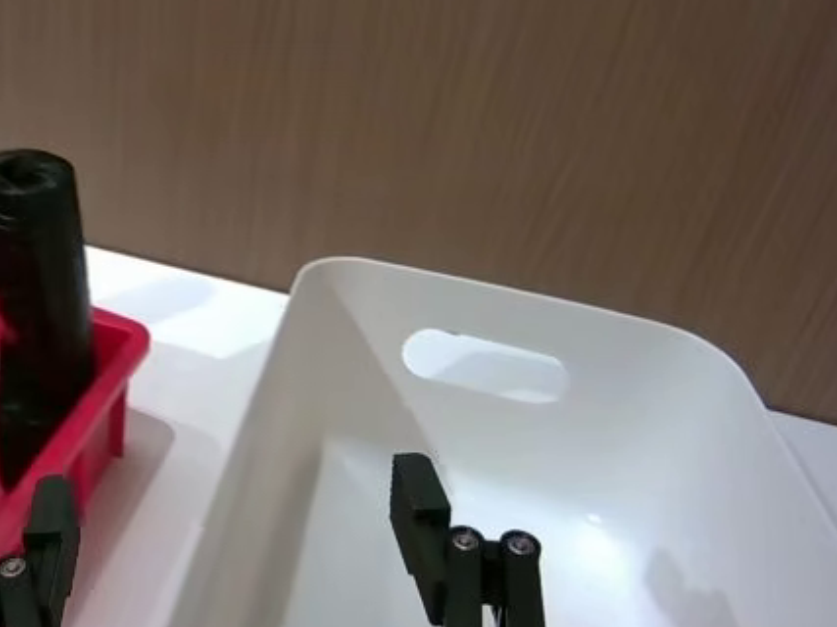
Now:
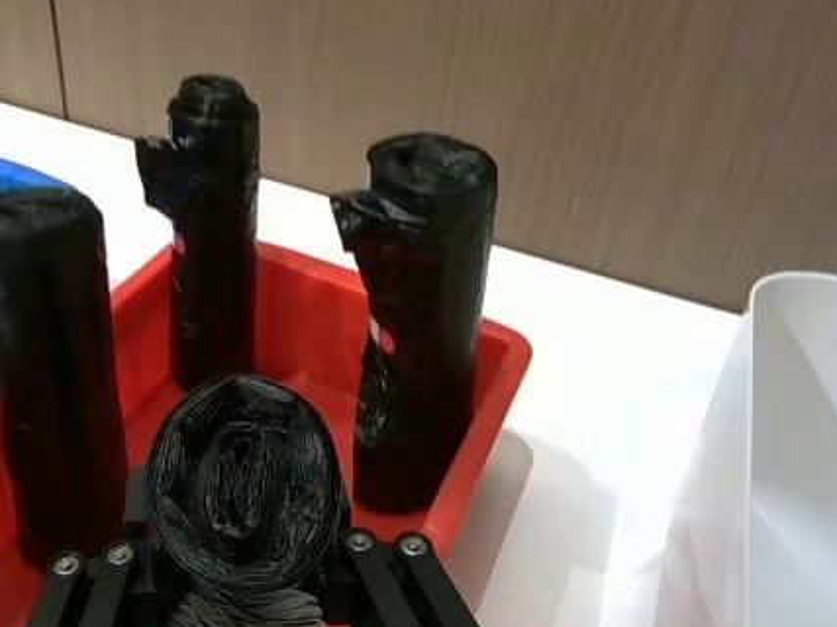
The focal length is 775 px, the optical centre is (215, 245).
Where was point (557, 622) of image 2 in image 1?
[172, 567]
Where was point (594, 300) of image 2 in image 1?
[247, 305]
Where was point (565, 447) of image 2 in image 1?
[202, 426]
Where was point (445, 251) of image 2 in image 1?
[38, 247]
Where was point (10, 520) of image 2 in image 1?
out of view
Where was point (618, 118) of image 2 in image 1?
[251, 148]
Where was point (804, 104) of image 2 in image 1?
[378, 134]
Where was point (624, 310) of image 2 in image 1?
[270, 311]
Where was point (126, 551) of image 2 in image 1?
on the gripper
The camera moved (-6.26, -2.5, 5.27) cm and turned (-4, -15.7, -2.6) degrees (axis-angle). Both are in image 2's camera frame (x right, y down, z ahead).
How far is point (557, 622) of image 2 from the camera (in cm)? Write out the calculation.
In image 1: (172, 567)
Lens distortion: small
Without the rotation = (172, 567) rotated by (4, 15.7, 2.6) degrees = (372, 513)
Shift in x = 372 - 557 = -185 px
Pixels from centre = 372 - 215 = 157 px
Depth = (focal length * move right - pixels from centre * move ahead) / shift = (775 * (-6.26) - 157 * 5.27) / (-185) = (-4851.5 - 827.39) / (-185) = -5678.89 / (-185) = 30.7 cm
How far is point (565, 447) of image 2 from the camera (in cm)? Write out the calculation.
In image 1: (202, 426)
Lens distortion: small
Without the rotation = (202, 426) rotated by (4, 15.7, 2.6) degrees = (410, 378)
Shift in x = 410 - 565 = -155 px
Pixels from centre = 410 - 215 = 195 px
Depth = (focal length * move right - pixels from centre * move ahead) / shift = (775 * (-6.26) - 195 * 5.27) / (-155) = (-4851.5 - 1027.65) / (-155) = -5879.15 / (-155) = 37.9 cm
